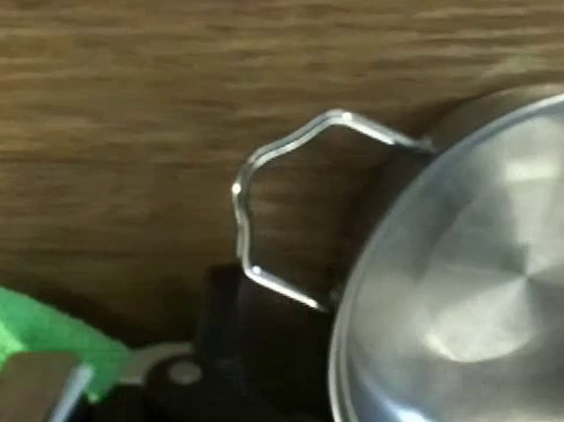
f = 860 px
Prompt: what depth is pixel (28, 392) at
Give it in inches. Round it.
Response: 4in

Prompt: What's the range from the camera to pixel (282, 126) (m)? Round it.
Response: 0.17m

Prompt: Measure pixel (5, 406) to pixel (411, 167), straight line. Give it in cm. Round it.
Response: 9cm

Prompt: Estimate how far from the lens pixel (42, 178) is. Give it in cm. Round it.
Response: 17cm

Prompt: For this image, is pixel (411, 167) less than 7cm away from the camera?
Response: No

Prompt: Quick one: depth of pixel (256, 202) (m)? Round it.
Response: 0.18m

